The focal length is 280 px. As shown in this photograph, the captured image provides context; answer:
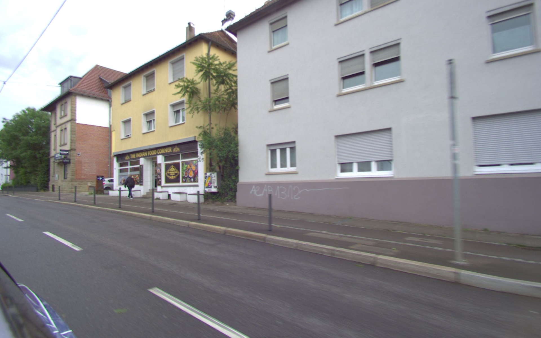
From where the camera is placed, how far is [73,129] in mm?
30856

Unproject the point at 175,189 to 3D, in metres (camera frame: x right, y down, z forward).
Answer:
(-5.78, 1.32, 17.88)

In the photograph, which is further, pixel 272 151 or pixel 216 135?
pixel 216 135

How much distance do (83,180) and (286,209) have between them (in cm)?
2845

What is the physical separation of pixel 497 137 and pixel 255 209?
9.11m

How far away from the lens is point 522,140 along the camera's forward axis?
7.67 metres

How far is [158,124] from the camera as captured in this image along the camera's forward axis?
19155mm

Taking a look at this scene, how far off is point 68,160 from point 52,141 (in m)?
9.56

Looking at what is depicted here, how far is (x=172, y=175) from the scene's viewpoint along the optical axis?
60.2 ft

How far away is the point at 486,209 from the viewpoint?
26.1 ft

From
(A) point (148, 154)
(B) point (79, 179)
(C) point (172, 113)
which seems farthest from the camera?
(B) point (79, 179)

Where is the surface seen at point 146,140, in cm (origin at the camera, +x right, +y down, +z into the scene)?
(-854, -194, 2012)

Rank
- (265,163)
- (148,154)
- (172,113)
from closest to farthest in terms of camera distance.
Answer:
1. (265,163)
2. (172,113)
3. (148,154)

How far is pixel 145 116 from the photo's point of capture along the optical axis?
68.2 feet

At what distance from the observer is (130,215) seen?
11.0 m

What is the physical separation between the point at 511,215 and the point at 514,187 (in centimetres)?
73

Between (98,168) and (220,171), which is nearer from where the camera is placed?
(220,171)

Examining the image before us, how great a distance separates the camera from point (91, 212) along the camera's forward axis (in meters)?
12.5

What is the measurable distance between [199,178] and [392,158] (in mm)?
10614

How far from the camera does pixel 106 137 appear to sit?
110 feet

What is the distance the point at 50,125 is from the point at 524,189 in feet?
158

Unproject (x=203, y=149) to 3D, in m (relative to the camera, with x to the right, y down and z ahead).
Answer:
(-3.10, -0.87, 13.94)

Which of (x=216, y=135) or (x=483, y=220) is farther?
(x=216, y=135)
